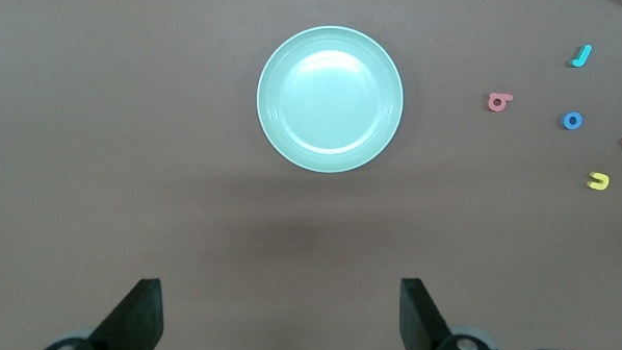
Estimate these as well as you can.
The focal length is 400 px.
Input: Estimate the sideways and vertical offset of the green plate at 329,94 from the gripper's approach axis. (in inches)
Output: Right by 1.5 in; up by 3.3 in.
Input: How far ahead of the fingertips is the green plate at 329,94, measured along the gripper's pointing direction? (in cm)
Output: Approximately 41.0 cm.
